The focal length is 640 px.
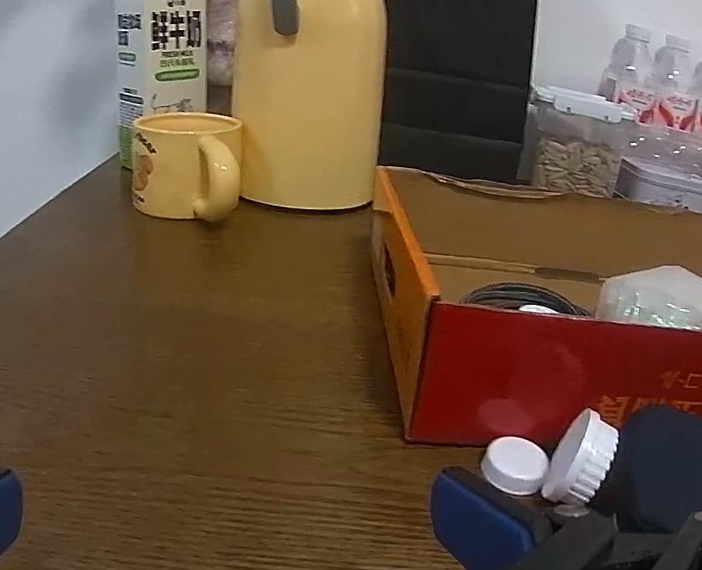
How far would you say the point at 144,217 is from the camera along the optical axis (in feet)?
1.729

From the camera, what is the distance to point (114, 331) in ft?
1.144

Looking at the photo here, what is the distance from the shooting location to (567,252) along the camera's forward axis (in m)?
0.497

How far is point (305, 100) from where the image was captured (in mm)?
543

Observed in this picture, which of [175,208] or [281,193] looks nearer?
[175,208]

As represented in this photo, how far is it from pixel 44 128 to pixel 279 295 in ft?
1.917

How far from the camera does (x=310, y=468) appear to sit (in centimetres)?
26.6

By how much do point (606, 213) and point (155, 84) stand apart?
43.8 cm

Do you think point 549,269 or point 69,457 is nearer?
point 69,457

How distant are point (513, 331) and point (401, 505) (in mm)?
84

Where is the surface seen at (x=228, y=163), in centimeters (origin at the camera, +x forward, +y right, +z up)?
(48.6, -9.3, 9.5)

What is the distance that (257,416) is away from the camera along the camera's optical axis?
0.295 m

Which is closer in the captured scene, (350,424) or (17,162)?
(350,424)

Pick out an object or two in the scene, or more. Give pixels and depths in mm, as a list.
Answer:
- milk carton [162,50]: 594 mm
- red box [621,377]: 274 mm
- table [147,360]: 327 mm

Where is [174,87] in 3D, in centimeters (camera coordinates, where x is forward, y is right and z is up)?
(61.7, -17.4, 20.4)

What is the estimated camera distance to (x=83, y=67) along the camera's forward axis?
2.543ft

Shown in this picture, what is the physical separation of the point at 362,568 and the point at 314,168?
0.407 metres

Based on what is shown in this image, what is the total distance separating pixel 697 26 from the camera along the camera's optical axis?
0.738 m
